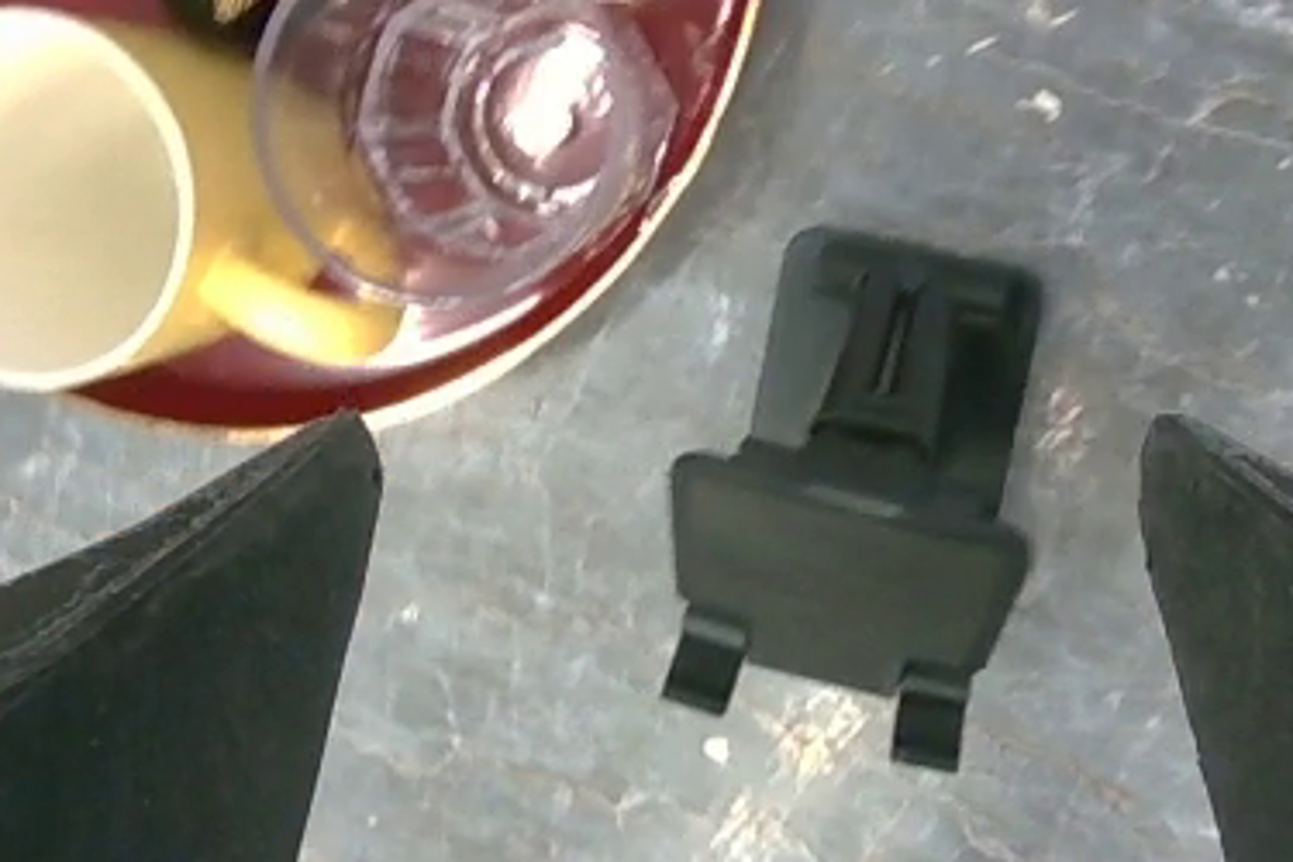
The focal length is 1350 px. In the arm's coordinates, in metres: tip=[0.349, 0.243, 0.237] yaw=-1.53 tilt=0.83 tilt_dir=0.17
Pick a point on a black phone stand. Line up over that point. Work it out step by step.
Black phone stand: pixel (843, 549)
Where the gripper would land: (866, 317)
Error right in the image ≈ -0.001 m
Error up in the image ≈ -0.040 m
Image right, in the arm's axes = (cos(yaw), sin(yaw)) = (cos(-1.53), sin(-1.53)) = (0.041, -0.999)
Image up, in the arm's axes = (-sin(yaw), cos(yaw)) = (0.999, 0.041)
Move = error right · image right + error up · image up = -0.001 · (0.041, -0.999) + (-0.040) · (0.999, 0.041) = (-0.040, -0.001) m
Goal = tip + move = (0.349, 0.243) + (-0.040, -0.001) = (0.309, 0.242) m
Distance to move = √((-0.040)² + (-0.001)²) = 0.040 m
Lined up to begin with (within 0.02 m)? 0.040 ≥ 0.02, so no
